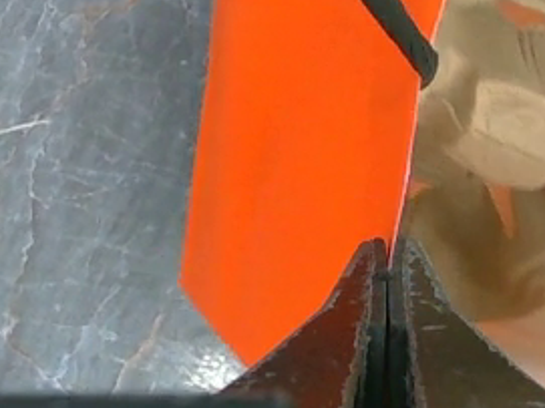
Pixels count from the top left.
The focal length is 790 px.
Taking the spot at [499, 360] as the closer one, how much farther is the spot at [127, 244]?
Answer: Close to 341 mm.
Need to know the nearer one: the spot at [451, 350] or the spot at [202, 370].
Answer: Going with the spot at [451, 350].
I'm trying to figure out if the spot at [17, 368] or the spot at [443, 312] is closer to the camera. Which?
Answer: Going with the spot at [443, 312].
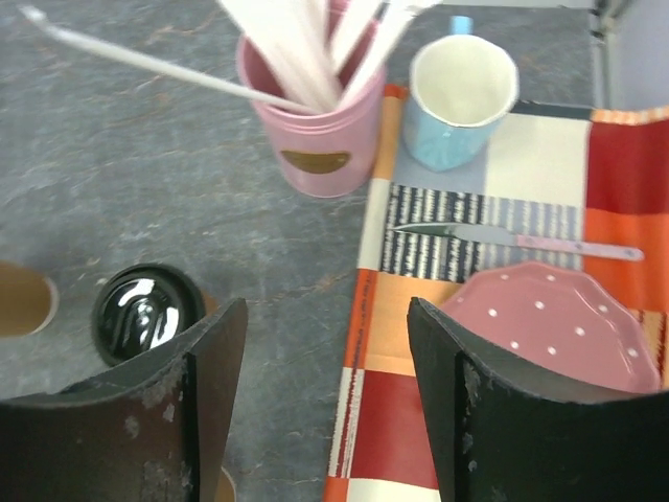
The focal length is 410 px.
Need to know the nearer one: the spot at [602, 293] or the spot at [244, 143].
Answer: Going with the spot at [602, 293].
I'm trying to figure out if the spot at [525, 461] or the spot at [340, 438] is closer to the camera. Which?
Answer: Going with the spot at [525, 461].
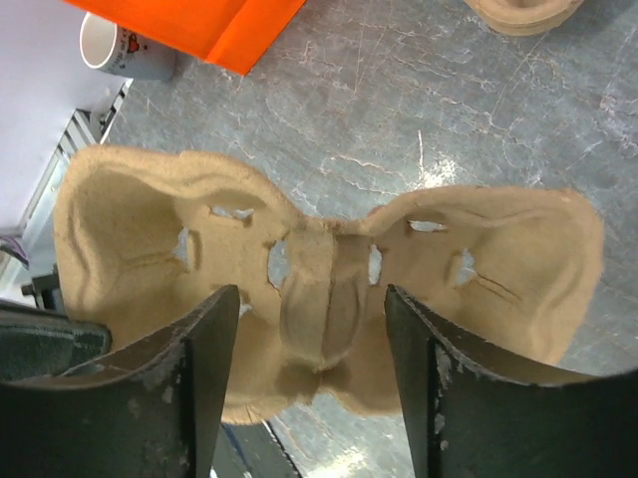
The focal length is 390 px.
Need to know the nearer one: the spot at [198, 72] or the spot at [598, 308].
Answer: Going with the spot at [598, 308].
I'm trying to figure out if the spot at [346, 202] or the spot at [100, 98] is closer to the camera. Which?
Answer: Going with the spot at [346, 202].
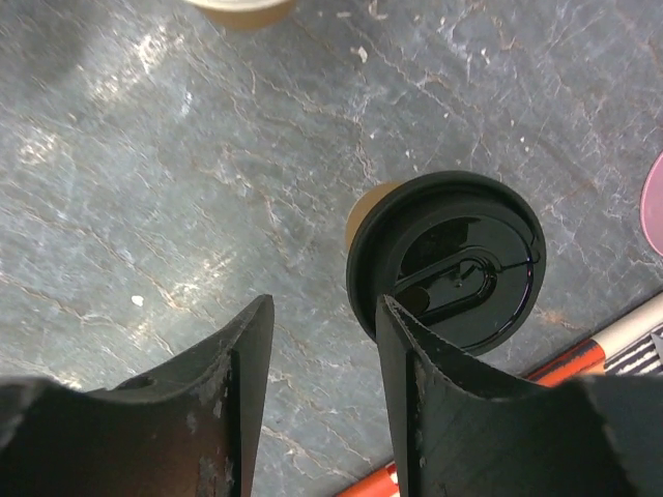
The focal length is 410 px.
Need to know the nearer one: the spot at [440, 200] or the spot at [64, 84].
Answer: Going with the spot at [440, 200].
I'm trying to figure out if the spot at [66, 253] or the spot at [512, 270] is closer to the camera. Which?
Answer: Going with the spot at [512, 270].
